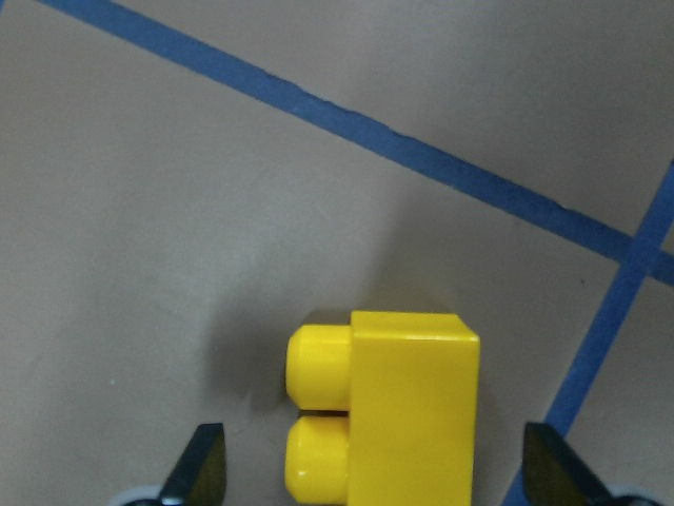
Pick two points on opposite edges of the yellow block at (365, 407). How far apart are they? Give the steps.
Real span ≈ 5.4 cm
Edge pixels: (300, 407), (475, 409)
Span in the image = √((475 − 300)² + (409 − 407)²) = 175 px
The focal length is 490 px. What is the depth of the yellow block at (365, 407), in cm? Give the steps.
Depth = focal length × real span / span in the image = 490 × 5.4 / 175 = 15.1 cm
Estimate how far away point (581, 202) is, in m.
0.17
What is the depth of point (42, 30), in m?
0.17
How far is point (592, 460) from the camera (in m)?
0.18
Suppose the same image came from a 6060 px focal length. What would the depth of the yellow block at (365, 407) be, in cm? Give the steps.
Depth = focal length × real span / span in the image = 6060 × 5.4 / 175 = 187.0 cm
